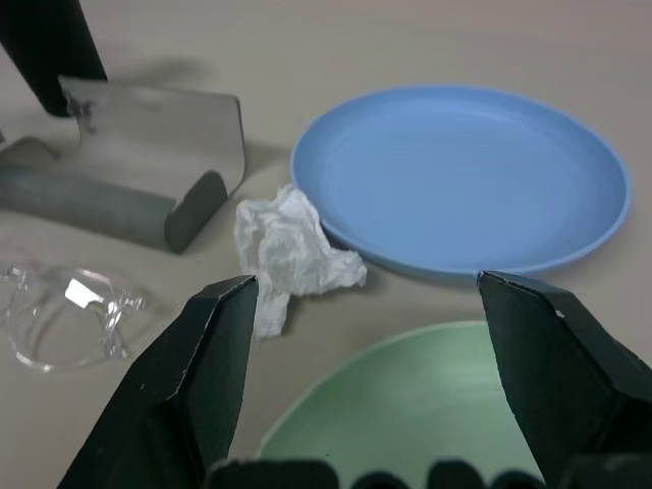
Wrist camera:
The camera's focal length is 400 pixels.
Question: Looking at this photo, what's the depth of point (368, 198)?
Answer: 240 mm

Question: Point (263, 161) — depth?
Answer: 271 mm

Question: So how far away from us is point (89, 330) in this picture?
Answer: 188 mm

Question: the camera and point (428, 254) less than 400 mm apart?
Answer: yes

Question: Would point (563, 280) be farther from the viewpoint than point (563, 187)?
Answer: no

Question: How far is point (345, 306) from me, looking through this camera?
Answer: 190 mm

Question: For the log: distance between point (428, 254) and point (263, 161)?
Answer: 129 mm

